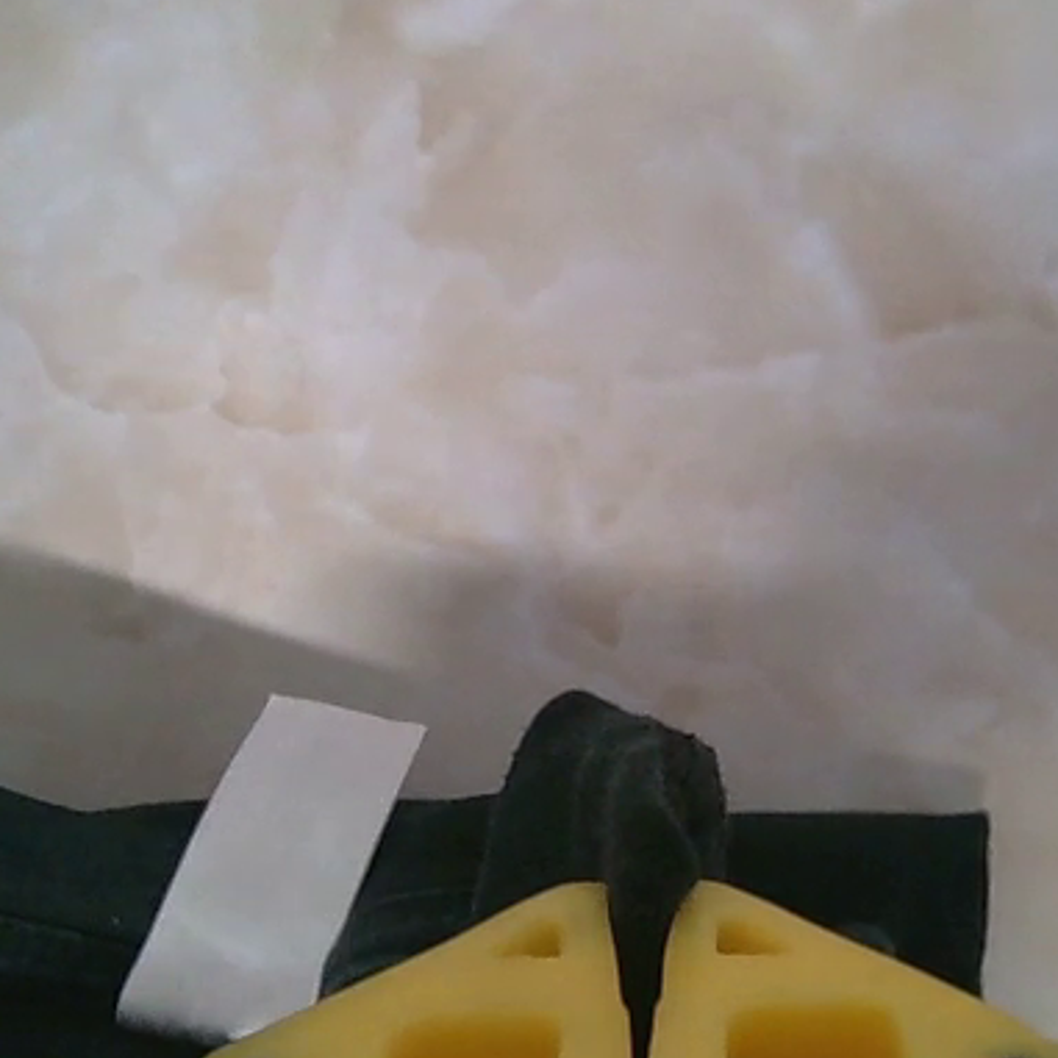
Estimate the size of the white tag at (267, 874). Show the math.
Physical size: about 4.6 cm
Opposite edges: (201, 1036), (336, 707)
Size in the image = sqrt((336 - 201)^2 + (1036 - 707)^2) = 356 px
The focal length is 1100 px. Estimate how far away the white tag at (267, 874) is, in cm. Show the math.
Depth = focal length * physical size / size in the image = 1100 * 4.6 / 356 = 14.2 cm
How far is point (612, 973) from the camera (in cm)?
7.4
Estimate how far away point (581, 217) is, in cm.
20.6
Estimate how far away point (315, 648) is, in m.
0.196
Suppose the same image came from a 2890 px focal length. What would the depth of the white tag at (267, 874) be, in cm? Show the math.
Depth = focal length * physical size / size in the image = 2890 * 4.6 / 356 = 37.3 cm
